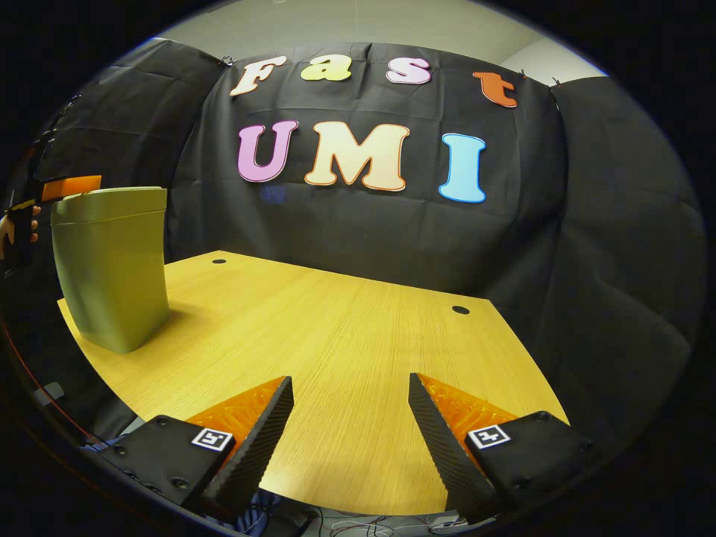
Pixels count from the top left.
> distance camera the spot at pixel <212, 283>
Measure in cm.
I'd estimate 62.6 cm.
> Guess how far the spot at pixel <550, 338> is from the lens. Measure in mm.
It's about 723 mm away.
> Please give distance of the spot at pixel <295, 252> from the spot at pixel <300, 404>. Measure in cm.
They're about 75.0 cm apart.
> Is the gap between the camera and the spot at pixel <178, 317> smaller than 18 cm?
no
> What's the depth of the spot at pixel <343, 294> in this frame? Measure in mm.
Looks like 679 mm.
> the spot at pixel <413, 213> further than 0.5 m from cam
yes
